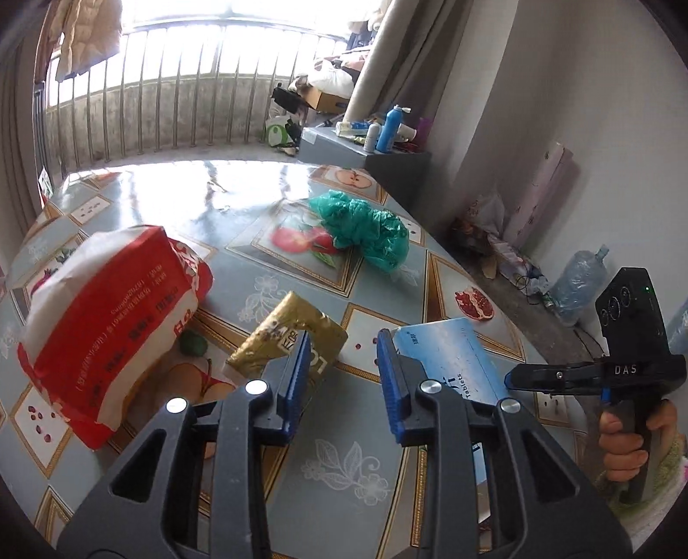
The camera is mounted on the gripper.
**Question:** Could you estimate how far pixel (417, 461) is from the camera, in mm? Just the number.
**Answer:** 147

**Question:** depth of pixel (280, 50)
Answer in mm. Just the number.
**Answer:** 1433

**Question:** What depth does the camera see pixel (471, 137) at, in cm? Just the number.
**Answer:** 106.8

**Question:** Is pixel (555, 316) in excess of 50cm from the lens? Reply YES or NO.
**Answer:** YES.

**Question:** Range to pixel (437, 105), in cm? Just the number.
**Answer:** 116.7

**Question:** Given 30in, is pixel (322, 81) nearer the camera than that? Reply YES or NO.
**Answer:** NO.

